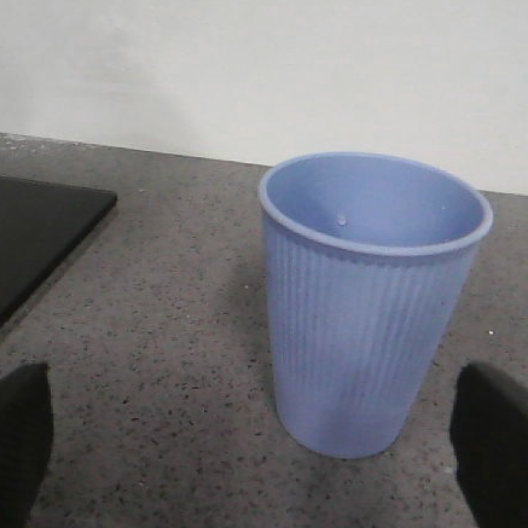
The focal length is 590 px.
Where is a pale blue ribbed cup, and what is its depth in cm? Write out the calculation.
Location: (373, 236)
Edge pixels: (281, 420), (396, 157)
Apparent span = sqrt((396 - 281)^2 + (420 - 157)^2) = 287 px
Real span: about 12.0 cm
Distance from the camera = focal length * real span / apparent span = 590 * 12.0 / 287 = 24.7 cm
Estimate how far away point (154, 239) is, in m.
0.391
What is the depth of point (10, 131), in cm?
53.3
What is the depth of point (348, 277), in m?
0.186
